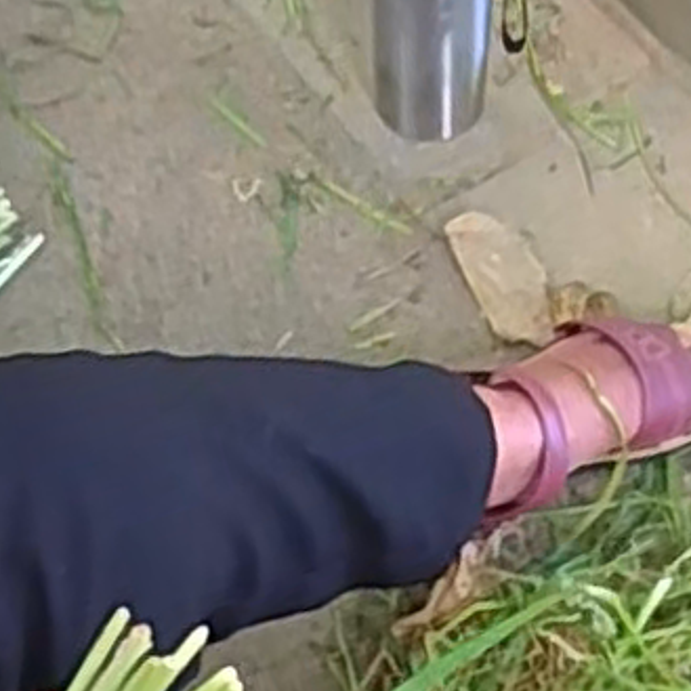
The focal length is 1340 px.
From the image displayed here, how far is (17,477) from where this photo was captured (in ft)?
1.464

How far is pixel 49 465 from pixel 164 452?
0.047 m

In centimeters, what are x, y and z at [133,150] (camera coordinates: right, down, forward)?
(-15.7, -14.5, 102.8)

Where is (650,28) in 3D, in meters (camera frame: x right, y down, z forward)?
(0.244, -0.254, 1.066)

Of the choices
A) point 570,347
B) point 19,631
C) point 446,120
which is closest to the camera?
point 19,631

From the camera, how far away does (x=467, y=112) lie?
1.003 metres

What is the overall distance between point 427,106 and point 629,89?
0.564ft

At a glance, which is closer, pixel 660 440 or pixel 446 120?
pixel 660 440

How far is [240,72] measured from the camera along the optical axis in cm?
107.0

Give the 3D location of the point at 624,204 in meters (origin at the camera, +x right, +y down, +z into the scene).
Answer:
(0.206, -0.104, 0.981)

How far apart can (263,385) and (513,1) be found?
0.505 metres

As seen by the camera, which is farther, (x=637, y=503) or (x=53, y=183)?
(x=53, y=183)

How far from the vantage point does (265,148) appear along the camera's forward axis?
3.349 ft

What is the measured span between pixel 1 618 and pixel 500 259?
1.894 ft

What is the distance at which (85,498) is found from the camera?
0.456 m

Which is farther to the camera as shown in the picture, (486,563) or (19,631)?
(486,563)

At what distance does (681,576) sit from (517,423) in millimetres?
131

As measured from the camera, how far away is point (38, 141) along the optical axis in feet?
3.389

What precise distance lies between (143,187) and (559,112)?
1.045 ft

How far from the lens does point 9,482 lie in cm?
44.4

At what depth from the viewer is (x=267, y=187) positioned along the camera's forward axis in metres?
0.995

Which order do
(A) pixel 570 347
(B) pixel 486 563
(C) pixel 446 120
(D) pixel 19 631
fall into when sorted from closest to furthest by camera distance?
(D) pixel 19 631
(B) pixel 486 563
(A) pixel 570 347
(C) pixel 446 120

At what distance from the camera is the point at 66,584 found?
44.6 cm
